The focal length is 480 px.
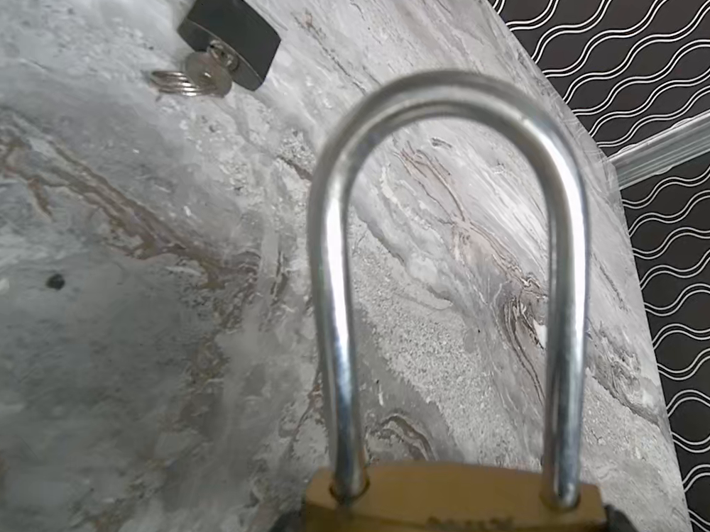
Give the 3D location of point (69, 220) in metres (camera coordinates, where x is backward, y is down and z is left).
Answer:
(-0.154, -0.012, 0.076)

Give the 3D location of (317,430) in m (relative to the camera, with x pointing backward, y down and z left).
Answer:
(-0.184, 0.057, 0.012)

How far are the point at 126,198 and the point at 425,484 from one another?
0.126 meters

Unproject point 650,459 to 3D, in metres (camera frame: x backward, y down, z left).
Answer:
(-0.408, 0.175, -0.284)

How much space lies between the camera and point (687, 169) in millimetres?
607

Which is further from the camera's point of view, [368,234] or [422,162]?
[422,162]

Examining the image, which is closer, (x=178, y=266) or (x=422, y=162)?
(x=178, y=266)

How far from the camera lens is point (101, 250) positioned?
157 millimetres

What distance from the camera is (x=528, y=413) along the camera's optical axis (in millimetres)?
286

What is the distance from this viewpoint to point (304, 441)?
179 mm

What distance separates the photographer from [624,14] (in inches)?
18.97

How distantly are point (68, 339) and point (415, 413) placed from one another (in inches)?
5.31

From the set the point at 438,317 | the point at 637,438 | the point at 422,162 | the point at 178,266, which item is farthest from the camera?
the point at 637,438

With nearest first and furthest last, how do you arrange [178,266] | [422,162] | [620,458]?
[178,266] < [422,162] < [620,458]

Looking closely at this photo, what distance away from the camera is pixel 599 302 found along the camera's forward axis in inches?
17.07

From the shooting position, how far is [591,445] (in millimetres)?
334

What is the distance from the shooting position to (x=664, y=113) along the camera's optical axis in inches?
23.03

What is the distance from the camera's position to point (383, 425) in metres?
0.205

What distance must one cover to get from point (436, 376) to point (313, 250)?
174mm

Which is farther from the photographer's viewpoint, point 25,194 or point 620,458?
point 620,458

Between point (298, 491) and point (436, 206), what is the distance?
167mm

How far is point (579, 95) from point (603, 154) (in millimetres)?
83
